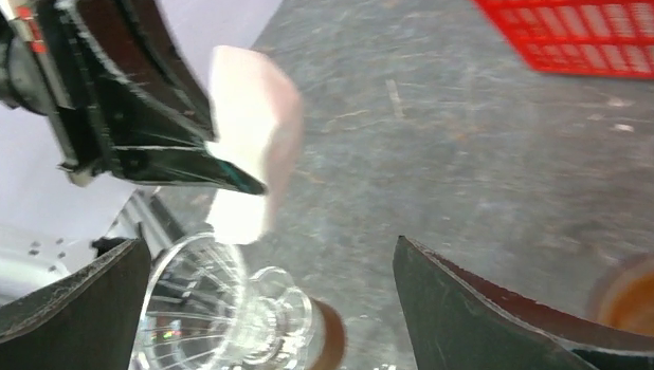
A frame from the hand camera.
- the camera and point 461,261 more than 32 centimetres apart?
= yes
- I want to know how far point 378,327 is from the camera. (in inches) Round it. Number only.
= 17
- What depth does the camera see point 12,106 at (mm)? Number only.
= 248
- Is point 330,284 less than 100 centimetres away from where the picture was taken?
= yes
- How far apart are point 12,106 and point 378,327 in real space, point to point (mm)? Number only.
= 350
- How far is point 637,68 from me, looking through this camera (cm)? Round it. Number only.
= 38
